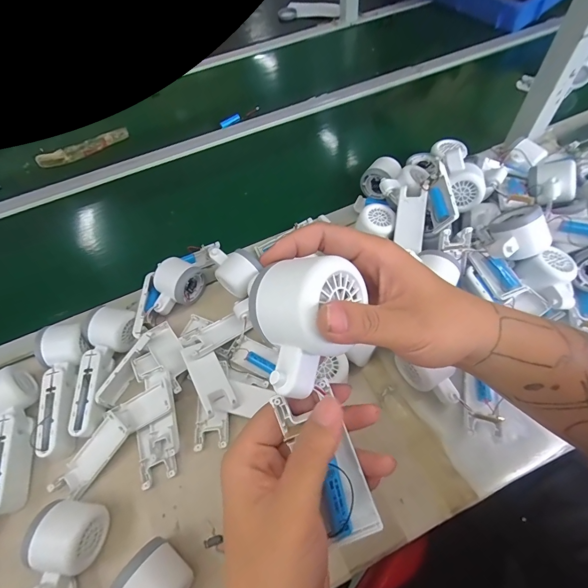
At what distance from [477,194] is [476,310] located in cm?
30.5

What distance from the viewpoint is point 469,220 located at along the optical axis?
476 mm

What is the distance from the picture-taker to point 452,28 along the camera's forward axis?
0.980m

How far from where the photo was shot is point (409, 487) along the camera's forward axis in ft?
1.191

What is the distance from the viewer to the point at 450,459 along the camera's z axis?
369 mm

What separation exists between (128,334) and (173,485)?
0.199m

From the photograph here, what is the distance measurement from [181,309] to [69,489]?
0.250 meters

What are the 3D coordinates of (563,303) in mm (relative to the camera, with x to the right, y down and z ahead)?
(332, 11, 401)

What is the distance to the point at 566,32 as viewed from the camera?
1.569ft

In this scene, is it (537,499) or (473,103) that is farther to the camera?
(473,103)

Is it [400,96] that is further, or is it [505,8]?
[400,96]

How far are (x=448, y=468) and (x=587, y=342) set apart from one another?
21.9 centimetres

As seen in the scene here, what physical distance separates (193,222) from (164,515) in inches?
25.22

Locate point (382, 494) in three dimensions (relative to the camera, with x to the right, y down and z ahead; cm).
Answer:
(9.7, 21.8, 36.0)

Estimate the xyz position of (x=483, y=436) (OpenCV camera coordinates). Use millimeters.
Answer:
(214, 161, 370)

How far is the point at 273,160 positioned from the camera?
0.738 meters

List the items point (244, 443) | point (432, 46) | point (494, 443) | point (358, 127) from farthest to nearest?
point (358, 127) > point (432, 46) > point (494, 443) > point (244, 443)

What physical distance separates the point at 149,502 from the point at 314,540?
0.964 feet

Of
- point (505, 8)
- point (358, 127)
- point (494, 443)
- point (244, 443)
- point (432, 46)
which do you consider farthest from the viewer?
point (358, 127)

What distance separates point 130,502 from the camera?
0.382 metres

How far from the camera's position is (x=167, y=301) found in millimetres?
480

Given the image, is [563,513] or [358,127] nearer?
[563,513]

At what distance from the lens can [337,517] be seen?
8.02 inches
